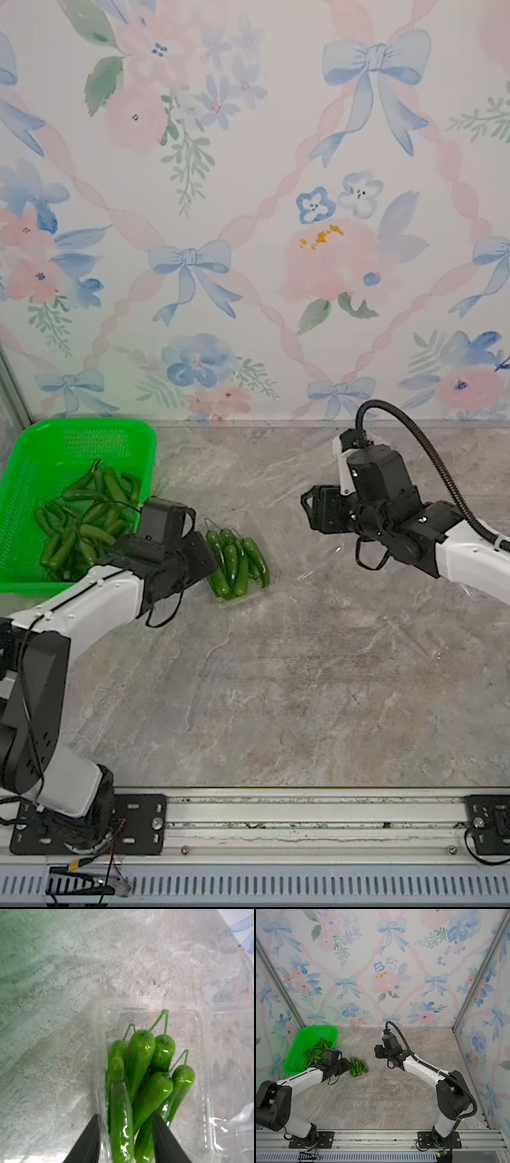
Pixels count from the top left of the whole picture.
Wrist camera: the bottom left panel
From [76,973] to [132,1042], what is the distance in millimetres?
86

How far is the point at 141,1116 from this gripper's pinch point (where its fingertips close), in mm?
39

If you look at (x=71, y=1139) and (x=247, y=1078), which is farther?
(x=247, y=1078)

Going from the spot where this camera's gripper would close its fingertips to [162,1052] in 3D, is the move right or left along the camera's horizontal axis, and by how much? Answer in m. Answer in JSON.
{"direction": "right", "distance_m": 0.033}

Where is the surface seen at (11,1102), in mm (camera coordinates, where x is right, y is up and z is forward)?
(-92, -50, 112)

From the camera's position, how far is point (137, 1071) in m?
0.13

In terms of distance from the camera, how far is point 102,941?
0.16 meters

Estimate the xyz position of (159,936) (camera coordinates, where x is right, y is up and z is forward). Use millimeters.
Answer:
(45, 132, 204)

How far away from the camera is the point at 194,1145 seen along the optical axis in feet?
0.73

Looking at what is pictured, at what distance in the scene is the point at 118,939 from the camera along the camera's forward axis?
6.67 inches

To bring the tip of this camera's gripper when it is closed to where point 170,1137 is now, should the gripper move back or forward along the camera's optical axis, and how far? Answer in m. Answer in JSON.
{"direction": "back", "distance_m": 0.025}

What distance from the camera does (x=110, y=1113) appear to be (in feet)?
0.40

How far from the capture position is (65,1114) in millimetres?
131

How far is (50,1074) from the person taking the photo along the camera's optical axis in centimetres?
12.7

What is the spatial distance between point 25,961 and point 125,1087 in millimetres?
132

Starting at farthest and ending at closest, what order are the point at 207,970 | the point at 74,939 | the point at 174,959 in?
the point at 207,970 > the point at 174,959 > the point at 74,939

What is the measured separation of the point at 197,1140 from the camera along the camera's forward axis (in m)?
0.23

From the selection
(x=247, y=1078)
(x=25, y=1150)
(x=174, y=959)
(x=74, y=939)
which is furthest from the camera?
(x=247, y=1078)

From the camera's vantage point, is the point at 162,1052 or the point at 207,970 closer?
the point at 162,1052

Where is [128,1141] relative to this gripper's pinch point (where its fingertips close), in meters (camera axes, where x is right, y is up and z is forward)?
(0.001, -0.030, 0.022)

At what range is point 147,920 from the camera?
7.62 inches

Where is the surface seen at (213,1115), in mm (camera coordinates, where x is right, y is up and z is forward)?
(154, -133, 250)

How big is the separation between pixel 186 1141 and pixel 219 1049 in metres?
0.16

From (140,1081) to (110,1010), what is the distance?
0.08m

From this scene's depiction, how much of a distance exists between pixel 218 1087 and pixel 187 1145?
11.3 cm

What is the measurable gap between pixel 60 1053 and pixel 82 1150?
8.7cm

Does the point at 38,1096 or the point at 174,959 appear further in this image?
the point at 174,959
